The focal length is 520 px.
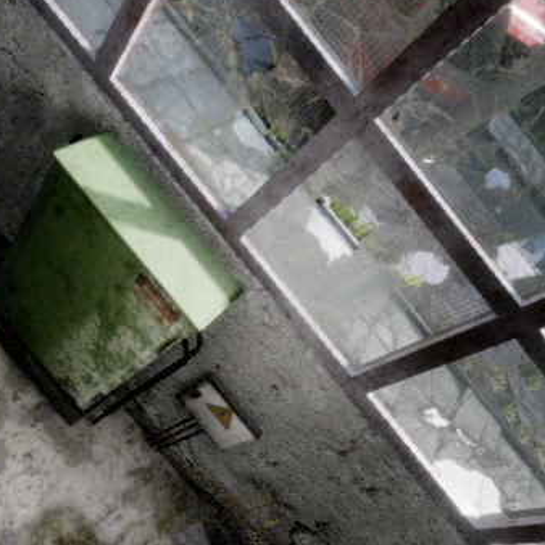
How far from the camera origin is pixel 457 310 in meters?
10.0

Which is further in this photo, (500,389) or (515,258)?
(515,258)

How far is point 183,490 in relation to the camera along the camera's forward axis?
16.9 ft

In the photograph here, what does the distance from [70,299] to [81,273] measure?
0.35m

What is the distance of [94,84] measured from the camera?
328cm

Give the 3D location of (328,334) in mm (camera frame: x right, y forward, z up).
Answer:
(364, 3409, -409)

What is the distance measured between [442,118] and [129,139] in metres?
5.75

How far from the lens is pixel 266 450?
419 centimetres

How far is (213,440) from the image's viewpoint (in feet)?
14.6

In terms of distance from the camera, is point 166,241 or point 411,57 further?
point 166,241

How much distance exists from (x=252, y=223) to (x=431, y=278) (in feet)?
24.7

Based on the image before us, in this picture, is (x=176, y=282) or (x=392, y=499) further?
(x=392, y=499)

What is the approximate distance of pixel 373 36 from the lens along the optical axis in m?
7.40

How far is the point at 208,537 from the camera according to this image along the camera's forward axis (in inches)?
201

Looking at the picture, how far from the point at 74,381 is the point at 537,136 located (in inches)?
727

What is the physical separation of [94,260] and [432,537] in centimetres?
302

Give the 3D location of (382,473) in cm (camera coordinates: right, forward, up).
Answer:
(76, 359, -139)

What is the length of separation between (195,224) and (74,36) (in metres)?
1.39

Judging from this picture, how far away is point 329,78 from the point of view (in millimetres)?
2497

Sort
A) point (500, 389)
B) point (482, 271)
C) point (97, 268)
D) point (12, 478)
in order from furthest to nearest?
point (500, 389)
point (12, 478)
point (97, 268)
point (482, 271)

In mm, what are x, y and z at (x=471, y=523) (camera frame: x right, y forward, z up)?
(1317, 3443, -1663)

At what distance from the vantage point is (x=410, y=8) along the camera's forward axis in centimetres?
856

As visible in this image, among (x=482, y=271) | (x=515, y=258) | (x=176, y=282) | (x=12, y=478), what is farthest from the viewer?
(x=515, y=258)
